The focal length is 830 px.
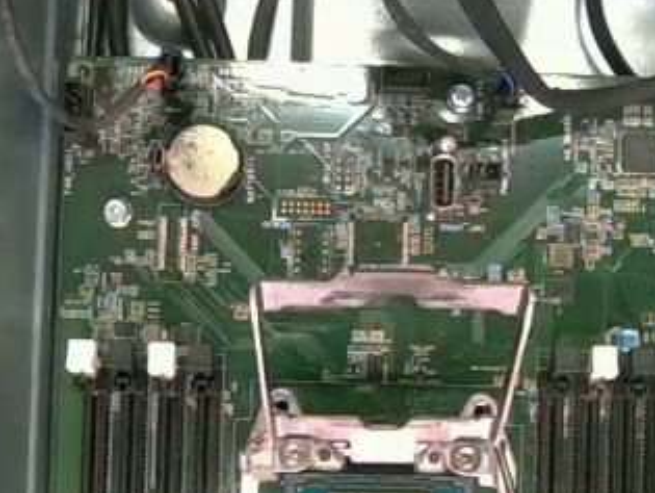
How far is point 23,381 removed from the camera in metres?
0.22

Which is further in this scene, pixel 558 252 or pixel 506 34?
pixel 558 252

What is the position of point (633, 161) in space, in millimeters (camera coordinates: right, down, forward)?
(88, -25, 237)

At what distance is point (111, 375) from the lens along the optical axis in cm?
22.2

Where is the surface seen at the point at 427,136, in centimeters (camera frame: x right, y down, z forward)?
(2.9, -3.1, 24.0)

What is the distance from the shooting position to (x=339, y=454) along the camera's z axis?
0.22 m

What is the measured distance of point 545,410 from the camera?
0.740 feet

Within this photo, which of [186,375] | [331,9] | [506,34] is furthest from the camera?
[331,9]

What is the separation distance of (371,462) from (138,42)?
14.5 cm

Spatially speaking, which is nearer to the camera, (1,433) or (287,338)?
(1,433)

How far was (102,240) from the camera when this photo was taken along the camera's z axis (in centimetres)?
23.8

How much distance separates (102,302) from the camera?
235 mm

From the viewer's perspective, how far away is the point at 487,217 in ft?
0.77

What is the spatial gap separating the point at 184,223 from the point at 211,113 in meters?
0.03

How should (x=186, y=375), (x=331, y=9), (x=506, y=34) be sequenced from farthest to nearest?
(x=331, y=9)
(x=186, y=375)
(x=506, y=34)

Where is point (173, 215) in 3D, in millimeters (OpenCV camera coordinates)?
(-43, -8, 238)

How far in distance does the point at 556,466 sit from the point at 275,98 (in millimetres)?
131

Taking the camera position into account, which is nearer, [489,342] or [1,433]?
[1,433]

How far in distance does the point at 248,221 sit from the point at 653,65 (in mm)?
133

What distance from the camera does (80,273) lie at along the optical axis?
0.24 meters

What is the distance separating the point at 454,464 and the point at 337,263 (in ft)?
0.21

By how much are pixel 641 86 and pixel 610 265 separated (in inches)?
1.99

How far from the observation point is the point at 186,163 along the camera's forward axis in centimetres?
23.3
